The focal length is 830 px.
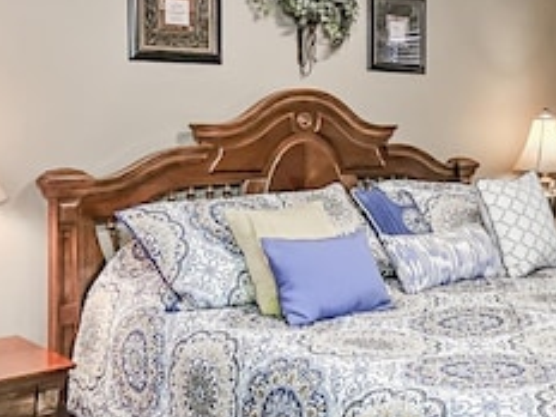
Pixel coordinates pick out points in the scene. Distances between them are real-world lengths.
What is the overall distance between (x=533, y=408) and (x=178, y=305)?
1389 millimetres

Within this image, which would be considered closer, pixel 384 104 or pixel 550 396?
pixel 550 396

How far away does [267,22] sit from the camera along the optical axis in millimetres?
3583

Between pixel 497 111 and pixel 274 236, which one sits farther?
pixel 497 111

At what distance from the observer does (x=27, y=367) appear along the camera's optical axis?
8.47 feet

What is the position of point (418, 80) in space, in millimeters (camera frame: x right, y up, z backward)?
(717, 654, -4154)

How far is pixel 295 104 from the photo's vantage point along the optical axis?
3.61m

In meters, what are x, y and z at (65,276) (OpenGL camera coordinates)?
(-0.72, -0.23, -3.08)

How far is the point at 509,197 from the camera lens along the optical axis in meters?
3.37

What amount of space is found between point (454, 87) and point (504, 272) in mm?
1399

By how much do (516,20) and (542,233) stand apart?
1678 mm

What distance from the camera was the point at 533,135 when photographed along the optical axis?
171 inches

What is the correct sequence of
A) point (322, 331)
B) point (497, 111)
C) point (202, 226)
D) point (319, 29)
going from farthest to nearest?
point (497, 111) → point (319, 29) → point (202, 226) → point (322, 331)

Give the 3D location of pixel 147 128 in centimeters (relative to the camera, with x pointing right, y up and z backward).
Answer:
(-49, 31, -331)

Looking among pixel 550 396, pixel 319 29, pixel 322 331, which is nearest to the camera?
pixel 550 396

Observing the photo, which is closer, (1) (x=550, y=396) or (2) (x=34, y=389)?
(1) (x=550, y=396)

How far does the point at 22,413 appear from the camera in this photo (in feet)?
8.33

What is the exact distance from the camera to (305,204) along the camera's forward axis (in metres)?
3.07

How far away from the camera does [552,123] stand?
4.32 metres

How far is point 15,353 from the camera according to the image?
276 cm

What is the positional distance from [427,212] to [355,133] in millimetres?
601

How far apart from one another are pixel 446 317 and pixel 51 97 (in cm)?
160

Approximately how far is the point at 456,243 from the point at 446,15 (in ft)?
5.17
